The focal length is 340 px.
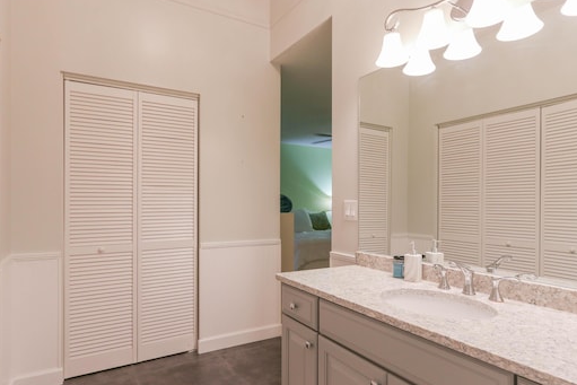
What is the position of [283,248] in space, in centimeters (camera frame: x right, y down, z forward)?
(-6, 64, 381)

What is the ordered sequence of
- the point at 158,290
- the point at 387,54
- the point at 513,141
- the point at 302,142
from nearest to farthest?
1. the point at 513,141
2. the point at 387,54
3. the point at 158,290
4. the point at 302,142

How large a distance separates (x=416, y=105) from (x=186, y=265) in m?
2.14

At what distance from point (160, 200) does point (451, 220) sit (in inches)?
83.6

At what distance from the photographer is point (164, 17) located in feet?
9.05

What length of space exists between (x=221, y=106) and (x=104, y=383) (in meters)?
2.32

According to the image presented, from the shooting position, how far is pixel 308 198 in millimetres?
7685

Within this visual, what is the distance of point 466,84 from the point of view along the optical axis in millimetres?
1642

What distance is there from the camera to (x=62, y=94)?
238 centimetres

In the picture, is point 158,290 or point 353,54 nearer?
point 353,54

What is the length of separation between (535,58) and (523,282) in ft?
2.92

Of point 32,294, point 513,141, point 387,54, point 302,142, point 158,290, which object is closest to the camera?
point 513,141

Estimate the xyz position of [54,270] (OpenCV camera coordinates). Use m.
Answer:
(-1.63, 0.54, 2.32)

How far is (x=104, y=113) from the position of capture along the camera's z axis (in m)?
2.54

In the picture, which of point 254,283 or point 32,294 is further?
point 254,283

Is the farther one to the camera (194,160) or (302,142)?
(302,142)

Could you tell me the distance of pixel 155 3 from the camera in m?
2.72

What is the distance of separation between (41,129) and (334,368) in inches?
93.9

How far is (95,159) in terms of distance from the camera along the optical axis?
2500mm

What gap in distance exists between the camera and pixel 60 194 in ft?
7.71

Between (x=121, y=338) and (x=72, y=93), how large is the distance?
6.11ft

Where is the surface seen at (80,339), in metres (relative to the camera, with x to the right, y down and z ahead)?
(-1.52, 1.07, 2.41)

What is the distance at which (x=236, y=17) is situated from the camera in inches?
122
